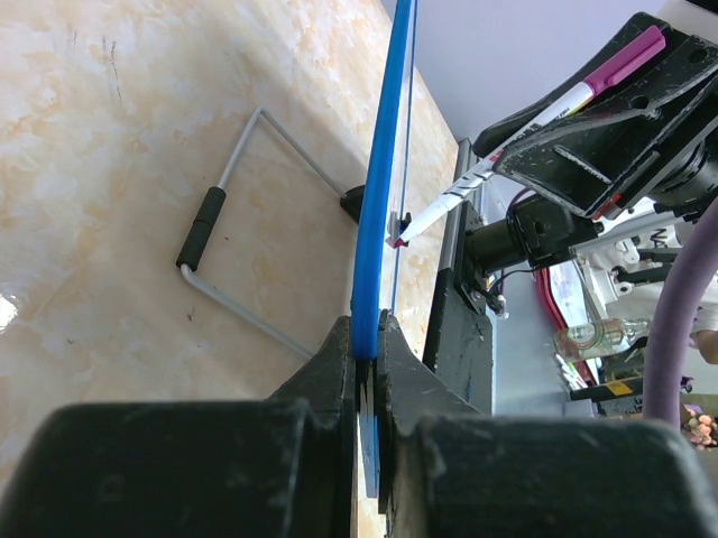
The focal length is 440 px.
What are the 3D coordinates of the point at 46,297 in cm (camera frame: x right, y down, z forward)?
(-12.0, 1.0, 16.3)

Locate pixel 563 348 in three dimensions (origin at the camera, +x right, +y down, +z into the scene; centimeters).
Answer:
(38.9, 15.3, 85.3)

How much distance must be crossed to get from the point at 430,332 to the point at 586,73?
268mm

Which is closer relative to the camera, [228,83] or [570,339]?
[228,83]

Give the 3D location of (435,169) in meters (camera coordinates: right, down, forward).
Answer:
(0.100, -0.140, 0.614)

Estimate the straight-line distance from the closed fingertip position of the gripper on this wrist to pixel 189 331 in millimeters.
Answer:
105

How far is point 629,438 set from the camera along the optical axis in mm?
32

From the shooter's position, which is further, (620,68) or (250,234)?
(250,234)

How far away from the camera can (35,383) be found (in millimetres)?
152

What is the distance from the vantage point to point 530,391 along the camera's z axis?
0.636 m

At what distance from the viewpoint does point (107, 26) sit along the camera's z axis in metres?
0.224

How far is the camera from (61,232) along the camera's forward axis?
17.5 centimetres

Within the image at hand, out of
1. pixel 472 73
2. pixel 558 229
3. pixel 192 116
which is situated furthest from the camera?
pixel 472 73

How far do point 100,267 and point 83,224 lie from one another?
0.019 meters

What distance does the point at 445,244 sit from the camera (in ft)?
1.785

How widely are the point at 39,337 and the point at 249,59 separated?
24.5 cm

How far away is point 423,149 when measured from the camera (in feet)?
1.950

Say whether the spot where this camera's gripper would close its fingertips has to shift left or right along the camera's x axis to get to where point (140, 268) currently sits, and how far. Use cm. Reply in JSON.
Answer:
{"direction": "left", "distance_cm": 10.3}

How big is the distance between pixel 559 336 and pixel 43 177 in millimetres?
877

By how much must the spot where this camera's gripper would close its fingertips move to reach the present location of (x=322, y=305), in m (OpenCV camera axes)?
(-0.030, 0.005, 0.154)

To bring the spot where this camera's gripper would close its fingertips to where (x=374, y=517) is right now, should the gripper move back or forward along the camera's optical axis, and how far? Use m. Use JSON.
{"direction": "back", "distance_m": 0.076}

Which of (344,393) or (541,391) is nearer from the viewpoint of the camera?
(344,393)

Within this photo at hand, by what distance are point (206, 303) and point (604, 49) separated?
0.257 meters

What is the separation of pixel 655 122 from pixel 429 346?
0.263m

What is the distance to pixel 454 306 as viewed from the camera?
49.3cm

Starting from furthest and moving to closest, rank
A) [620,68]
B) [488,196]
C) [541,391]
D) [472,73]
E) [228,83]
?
[488,196], [472,73], [541,391], [228,83], [620,68]

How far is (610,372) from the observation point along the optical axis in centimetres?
103.1
